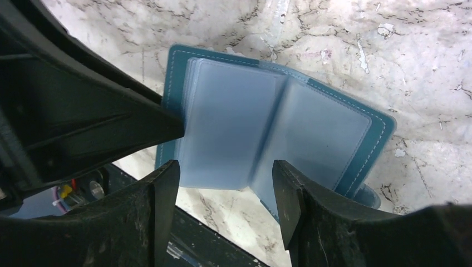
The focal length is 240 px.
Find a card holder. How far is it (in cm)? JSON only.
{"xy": [262, 115], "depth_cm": 16.4}
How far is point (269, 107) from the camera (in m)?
0.162
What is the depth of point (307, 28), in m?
0.153
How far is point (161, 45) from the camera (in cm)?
21.2
